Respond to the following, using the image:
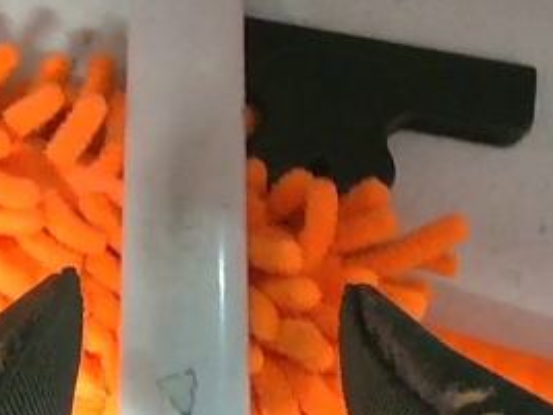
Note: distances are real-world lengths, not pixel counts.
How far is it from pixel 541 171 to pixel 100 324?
0.118 meters

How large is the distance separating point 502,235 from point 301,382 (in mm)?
72

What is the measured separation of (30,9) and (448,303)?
0.135 metres

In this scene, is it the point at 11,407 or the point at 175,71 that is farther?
the point at 175,71

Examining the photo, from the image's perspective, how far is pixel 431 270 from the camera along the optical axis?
0.654ft

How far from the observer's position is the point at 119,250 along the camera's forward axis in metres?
0.187

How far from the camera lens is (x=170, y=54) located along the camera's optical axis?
18.8 centimetres

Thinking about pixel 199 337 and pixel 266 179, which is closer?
pixel 199 337

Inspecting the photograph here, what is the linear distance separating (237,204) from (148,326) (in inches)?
1.26

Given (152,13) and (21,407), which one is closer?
(21,407)

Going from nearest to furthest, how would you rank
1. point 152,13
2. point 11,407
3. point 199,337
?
1. point 11,407
2. point 199,337
3. point 152,13

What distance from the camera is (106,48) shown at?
0.215 m

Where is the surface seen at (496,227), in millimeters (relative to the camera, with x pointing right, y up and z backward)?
(57, -5, -217)

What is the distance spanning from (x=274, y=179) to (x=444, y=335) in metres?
0.061

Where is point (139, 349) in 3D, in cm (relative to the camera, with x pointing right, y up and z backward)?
(-2.9, -3.0, -17.1)

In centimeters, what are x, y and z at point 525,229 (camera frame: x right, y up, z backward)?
(6.4, -0.6, -21.7)

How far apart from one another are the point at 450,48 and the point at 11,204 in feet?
0.381

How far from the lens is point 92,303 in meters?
0.187

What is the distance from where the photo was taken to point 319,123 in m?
0.202

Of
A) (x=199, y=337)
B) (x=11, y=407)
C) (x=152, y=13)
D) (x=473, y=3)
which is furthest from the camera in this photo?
(x=473, y=3)

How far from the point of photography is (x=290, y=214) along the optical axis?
0.629 feet

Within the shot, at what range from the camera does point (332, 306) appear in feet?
0.597

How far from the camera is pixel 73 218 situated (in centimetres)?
18.5
